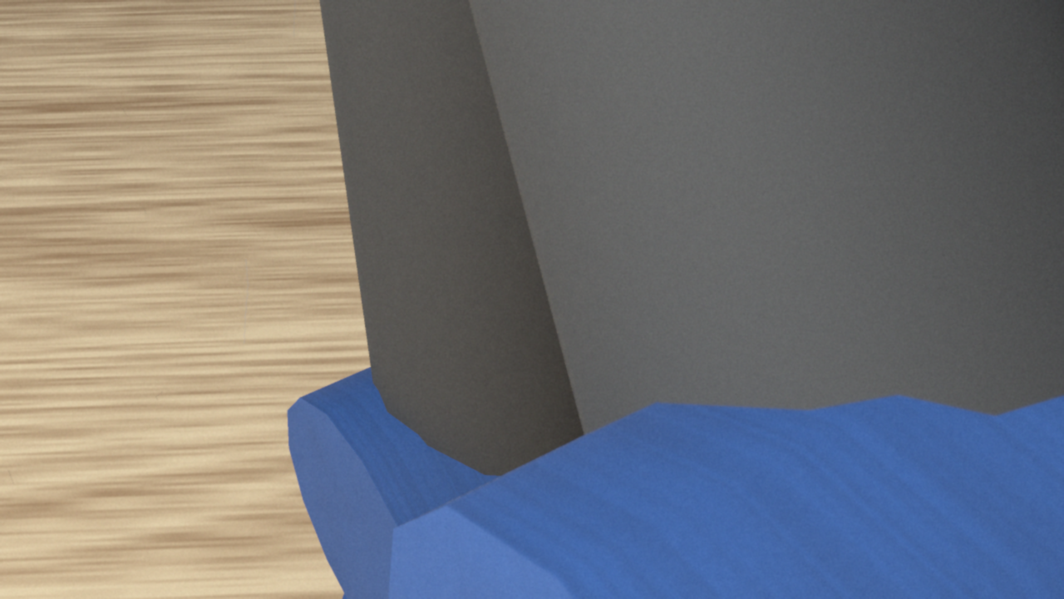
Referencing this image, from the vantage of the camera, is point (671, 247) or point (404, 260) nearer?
point (671, 247)

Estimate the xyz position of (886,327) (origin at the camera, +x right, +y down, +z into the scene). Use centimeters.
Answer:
(3.4, 0.3, 13.6)

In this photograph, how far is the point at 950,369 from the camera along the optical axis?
5.29 inches

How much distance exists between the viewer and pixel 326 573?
55.6cm

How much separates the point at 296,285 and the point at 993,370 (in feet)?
1.889

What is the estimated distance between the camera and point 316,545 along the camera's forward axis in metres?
0.567

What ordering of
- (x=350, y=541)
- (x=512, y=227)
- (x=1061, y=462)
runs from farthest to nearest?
(x=350, y=541)
(x=512, y=227)
(x=1061, y=462)

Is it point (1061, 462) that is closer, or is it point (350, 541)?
point (1061, 462)

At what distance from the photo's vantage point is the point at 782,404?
139 mm

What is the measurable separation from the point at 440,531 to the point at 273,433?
0.484 meters

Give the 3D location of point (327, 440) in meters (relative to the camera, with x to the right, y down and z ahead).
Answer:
(-0.059, 0.041, 0.406)

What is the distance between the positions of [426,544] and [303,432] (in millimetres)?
285

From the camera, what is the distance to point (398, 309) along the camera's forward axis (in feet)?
1.195

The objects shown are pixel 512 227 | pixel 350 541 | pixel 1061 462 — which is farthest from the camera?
pixel 350 541

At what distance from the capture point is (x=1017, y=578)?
0.119 metres

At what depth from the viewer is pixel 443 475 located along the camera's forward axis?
15.23 inches

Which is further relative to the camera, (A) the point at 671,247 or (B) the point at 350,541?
(B) the point at 350,541

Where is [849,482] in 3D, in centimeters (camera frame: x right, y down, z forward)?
(2.9, 1.6, 12.7)

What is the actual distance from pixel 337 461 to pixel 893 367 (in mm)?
287

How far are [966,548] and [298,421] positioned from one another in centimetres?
32.5

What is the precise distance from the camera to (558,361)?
1.216ft

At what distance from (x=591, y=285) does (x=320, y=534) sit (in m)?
0.321

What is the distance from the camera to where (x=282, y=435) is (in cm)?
61.2
